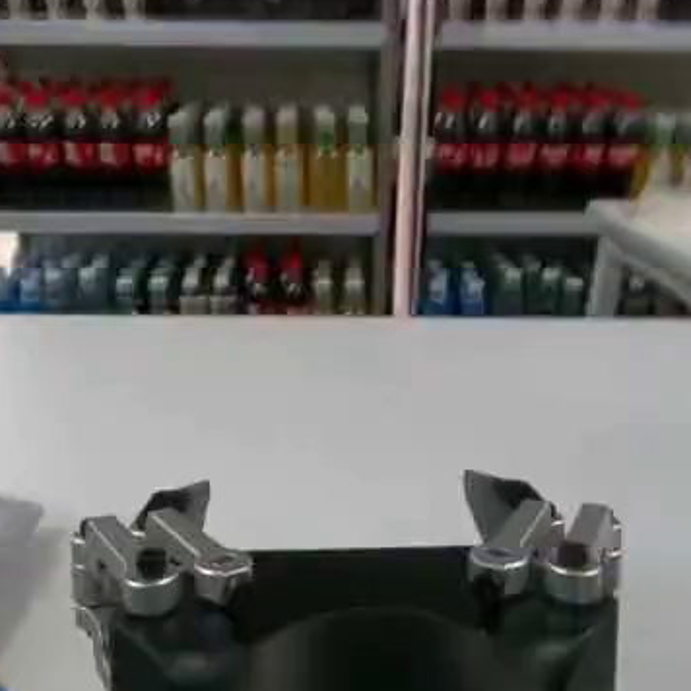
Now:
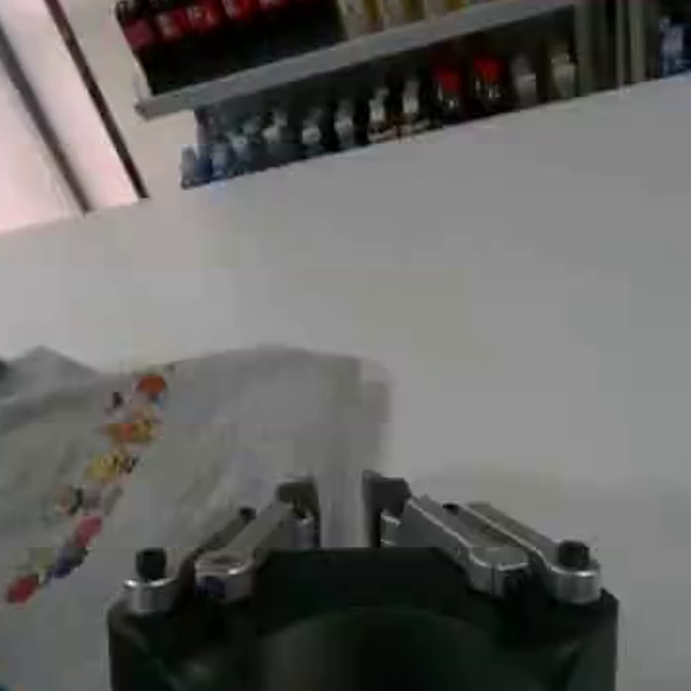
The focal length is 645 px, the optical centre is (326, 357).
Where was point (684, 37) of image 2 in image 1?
[448, 281]
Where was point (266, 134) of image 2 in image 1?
[83, 273]
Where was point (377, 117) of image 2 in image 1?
[191, 282]
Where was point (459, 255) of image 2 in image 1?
[172, 428]
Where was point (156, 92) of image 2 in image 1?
out of view
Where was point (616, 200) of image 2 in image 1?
[309, 407]
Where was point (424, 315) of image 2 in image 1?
[122, 475]
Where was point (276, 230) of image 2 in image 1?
[27, 372]
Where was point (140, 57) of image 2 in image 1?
out of view
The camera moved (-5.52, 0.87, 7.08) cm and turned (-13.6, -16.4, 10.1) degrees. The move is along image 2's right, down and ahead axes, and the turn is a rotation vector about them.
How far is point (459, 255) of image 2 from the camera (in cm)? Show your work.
Match in image 1: (172, 428)
Lens distortion: small
Corrected for the turn = (172, 428) rotated by (13.6, 16.4, -10.1) degrees = (360, 283)
Parallax in x = 360 - 459 = -99 px
Pixels from centre = 360 - 326 = 34 px
Depth = (focal length × move right - pixels from centre × move ahead) / parallax = (645 × (-5.52) - 34 × 7.08) / (-99) = (-3560.4 - 240.72) / (-99) = -3801.12 / (-99) = 38.4 cm
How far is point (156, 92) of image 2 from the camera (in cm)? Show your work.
Match in image 1: out of view, so can't triangulate
Depth by eye ≈ 133.1 cm
